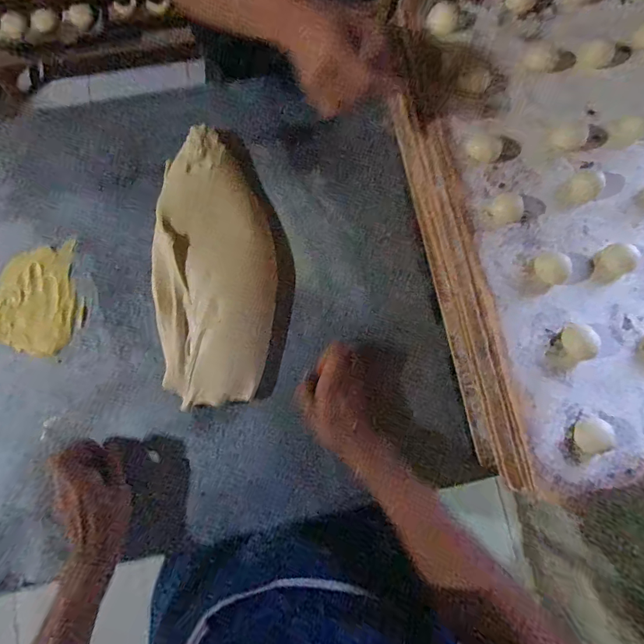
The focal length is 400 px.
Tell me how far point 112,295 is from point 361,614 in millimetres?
471

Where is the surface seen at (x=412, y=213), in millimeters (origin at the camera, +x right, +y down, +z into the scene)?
(130, -159, 563)

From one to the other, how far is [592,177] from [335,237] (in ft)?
1.023

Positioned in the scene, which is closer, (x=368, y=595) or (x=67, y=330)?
(x=368, y=595)

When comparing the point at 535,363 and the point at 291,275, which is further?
the point at 291,275

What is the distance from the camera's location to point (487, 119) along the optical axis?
448 mm

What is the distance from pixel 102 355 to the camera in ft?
1.702

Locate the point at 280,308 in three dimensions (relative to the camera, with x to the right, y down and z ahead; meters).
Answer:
(-0.057, -0.021, 0.535)

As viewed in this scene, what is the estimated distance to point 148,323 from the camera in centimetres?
52.1

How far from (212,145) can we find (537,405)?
0.511m

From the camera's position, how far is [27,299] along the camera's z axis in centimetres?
50.8

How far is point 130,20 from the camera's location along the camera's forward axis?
131.3cm

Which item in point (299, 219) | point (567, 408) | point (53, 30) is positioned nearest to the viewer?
point (567, 408)

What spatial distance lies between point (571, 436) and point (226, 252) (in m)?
0.442

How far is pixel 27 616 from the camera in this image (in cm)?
48.1

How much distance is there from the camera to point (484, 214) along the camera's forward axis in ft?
1.415

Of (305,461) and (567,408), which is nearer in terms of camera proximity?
(567,408)

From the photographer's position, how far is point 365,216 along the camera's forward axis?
572 millimetres

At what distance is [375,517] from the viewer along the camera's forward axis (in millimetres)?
470

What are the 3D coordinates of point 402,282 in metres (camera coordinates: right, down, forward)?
(0.110, -0.057, 0.547)

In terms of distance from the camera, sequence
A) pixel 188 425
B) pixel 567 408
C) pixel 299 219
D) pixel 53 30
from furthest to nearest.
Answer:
pixel 53 30, pixel 299 219, pixel 188 425, pixel 567 408

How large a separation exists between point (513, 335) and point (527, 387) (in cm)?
5.3

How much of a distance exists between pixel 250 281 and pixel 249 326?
0.060 meters
